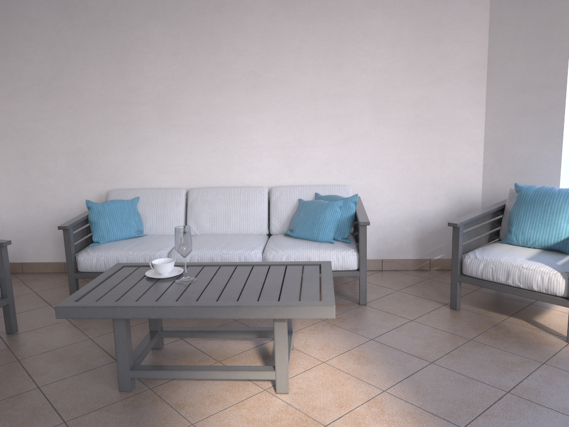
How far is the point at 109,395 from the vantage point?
2.36 meters

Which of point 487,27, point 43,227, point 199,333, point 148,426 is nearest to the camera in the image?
point 148,426

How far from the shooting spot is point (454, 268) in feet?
10.6

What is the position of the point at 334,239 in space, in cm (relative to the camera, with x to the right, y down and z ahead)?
(36, 19, 357)

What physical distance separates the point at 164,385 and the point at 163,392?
0.22ft

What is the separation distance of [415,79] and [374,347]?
2.21 metres

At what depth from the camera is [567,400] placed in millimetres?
2210

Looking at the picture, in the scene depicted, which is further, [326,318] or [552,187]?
[552,187]

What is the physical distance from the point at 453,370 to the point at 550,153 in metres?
1.97

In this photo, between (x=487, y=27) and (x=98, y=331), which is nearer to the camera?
(x=98, y=331)

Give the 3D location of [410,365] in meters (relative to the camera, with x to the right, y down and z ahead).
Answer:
(0.66, 0.79, 2.56)

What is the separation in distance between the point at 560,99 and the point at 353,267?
1901mm

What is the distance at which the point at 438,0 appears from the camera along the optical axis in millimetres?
3792

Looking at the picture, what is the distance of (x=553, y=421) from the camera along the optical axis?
2.05 meters

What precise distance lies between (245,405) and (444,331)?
1361 mm

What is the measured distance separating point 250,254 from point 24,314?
5.34 feet

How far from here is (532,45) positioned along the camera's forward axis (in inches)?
141

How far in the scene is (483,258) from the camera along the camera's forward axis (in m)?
3.11

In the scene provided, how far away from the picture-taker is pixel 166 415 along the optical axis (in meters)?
2.18

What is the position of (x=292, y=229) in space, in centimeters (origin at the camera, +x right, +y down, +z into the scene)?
(6, 12, 370)

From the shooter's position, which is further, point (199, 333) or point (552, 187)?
point (552, 187)

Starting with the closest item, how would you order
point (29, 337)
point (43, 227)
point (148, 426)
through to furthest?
point (148, 426) → point (29, 337) → point (43, 227)

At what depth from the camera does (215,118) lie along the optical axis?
4.07 meters
